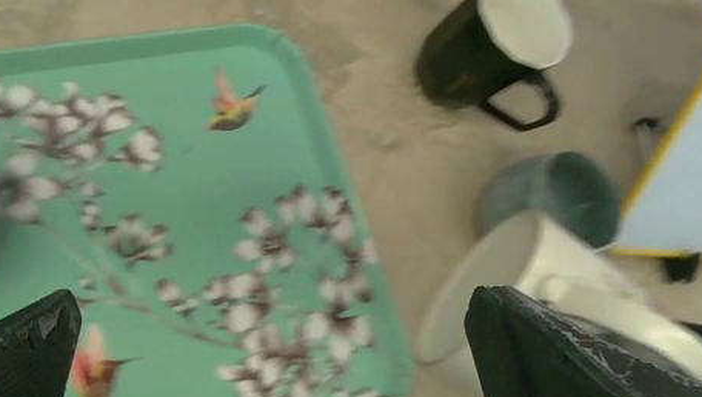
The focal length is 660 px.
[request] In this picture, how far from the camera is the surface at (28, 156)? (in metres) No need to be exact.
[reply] 0.41 metres.
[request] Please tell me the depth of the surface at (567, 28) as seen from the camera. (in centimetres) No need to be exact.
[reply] 51 centimetres.
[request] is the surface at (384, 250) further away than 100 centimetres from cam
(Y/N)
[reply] N.
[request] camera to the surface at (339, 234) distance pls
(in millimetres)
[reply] 495 millimetres.
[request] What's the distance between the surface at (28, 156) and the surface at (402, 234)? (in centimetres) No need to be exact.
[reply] 28 centimetres.
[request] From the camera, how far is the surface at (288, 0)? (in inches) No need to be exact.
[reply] 21 inches.
